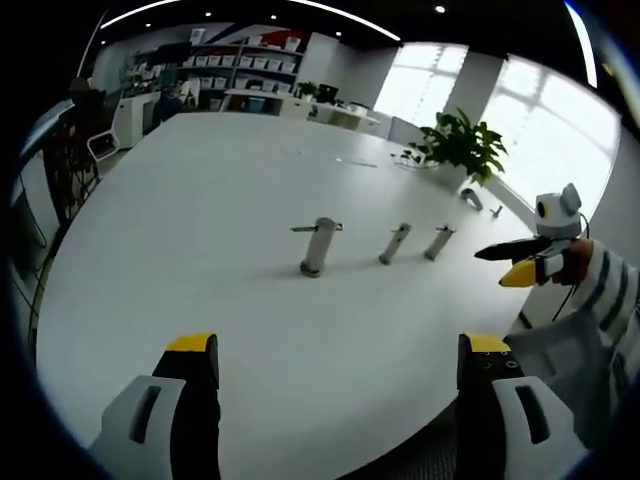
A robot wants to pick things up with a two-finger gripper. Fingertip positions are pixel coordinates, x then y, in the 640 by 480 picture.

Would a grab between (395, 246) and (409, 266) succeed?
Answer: No

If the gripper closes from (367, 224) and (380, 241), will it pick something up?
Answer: No

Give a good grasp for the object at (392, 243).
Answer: [[388, 235], [403, 253]]

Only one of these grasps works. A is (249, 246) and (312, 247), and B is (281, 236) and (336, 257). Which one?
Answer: B

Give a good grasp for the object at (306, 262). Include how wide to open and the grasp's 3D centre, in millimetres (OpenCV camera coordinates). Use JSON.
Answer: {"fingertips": [[281, 247], [340, 246]], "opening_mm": 63, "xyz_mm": [-21, 4, 210]}

